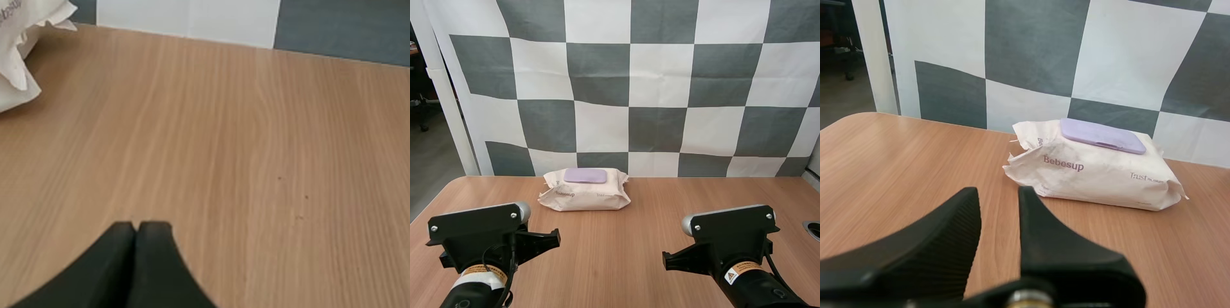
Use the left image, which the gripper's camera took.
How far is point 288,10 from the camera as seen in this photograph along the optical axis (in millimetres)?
418

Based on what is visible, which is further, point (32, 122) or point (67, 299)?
point (32, 122)

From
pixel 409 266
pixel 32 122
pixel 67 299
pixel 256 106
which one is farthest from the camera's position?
pixel 256 106

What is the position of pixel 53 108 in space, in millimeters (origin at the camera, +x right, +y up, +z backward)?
(-104, 31, -344)

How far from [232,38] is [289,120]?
0.114 m

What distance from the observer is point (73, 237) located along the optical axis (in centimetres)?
26.7

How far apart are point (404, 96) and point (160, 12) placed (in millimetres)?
214

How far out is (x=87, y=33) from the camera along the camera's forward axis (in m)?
0.427

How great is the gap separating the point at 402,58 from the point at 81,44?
27.4cm

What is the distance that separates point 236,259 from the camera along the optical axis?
0.265 m

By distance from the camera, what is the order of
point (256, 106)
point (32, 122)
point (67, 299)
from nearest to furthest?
point (67, 299)
point (32, 122)
point (256, 106)

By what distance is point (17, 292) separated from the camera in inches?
9.47

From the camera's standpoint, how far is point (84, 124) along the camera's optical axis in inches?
13.20

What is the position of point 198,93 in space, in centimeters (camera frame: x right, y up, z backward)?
(-0.5, 4.6, -37.6)

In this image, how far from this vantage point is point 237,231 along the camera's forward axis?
10.98 inches

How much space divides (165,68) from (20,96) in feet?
0.402

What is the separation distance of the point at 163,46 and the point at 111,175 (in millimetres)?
162

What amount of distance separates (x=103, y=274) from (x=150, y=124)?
25.7 cm

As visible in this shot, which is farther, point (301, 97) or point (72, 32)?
point (72, 32)

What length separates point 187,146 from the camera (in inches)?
12.90

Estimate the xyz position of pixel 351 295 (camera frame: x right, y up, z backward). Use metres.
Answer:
(0.071, -0.069, -0.255)

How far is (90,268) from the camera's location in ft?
0.301

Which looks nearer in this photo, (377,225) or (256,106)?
(377,225)
